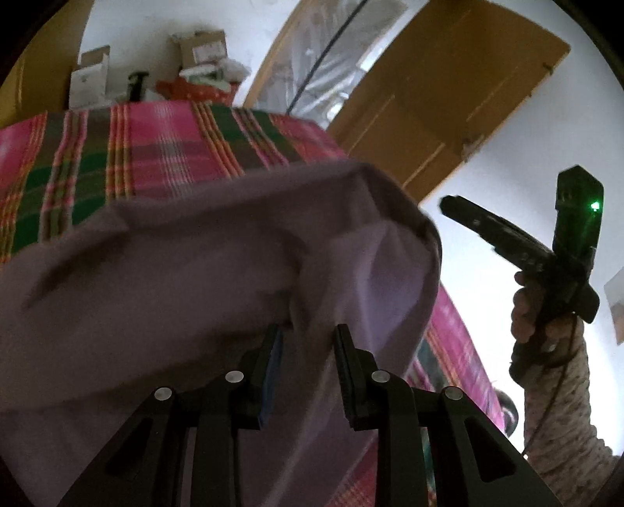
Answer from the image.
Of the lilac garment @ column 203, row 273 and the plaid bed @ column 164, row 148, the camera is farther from the plaid bed.
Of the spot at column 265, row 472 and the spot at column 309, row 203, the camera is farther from the spot at column 309, row 203.
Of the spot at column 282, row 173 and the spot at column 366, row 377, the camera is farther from the spot at column 282, row 173.
